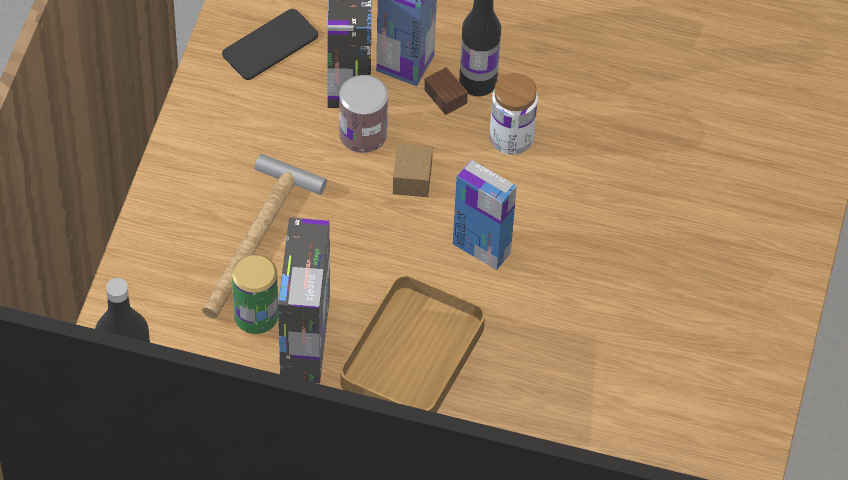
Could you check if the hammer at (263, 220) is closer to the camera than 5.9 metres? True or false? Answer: True
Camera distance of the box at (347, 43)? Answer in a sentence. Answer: It's 4.55 metres away.
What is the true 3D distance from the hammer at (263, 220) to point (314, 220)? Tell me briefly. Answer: Around 0.23 metres.
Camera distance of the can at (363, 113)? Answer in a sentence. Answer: Its depth is about 4.55 metres.
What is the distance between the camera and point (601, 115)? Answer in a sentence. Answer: Its depth is about 4.69 metres.
